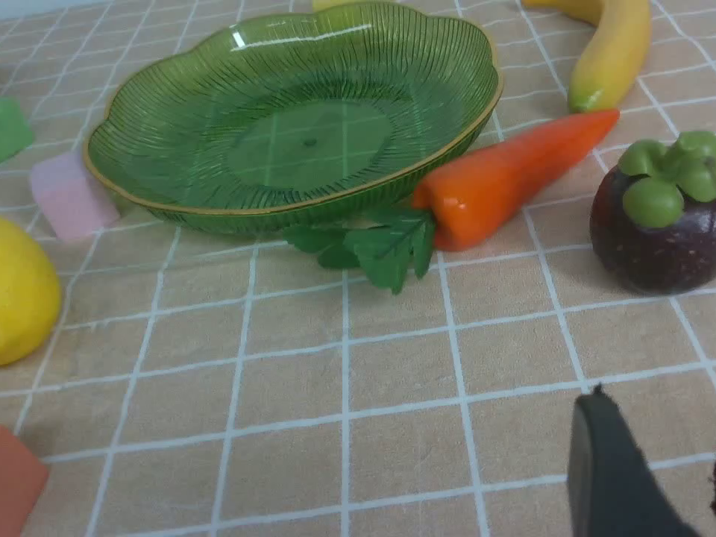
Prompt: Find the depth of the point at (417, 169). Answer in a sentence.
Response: Its depth is about 33.4 centimeters.

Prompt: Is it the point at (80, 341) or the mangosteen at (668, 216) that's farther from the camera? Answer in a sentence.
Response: The point at (80, 341) is the more distant one.

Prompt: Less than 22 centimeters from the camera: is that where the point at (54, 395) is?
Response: Nope

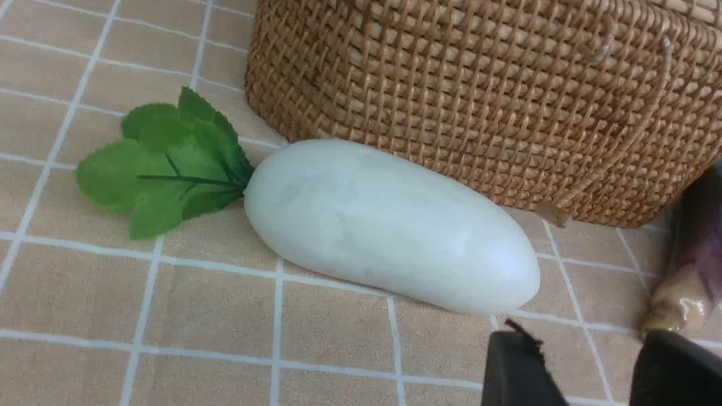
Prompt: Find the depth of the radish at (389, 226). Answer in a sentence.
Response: Its depth is about 22.3 centimeters.

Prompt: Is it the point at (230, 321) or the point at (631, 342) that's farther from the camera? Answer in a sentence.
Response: The point at (631, 342) is the more distant one.

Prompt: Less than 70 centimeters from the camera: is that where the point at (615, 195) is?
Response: Yep

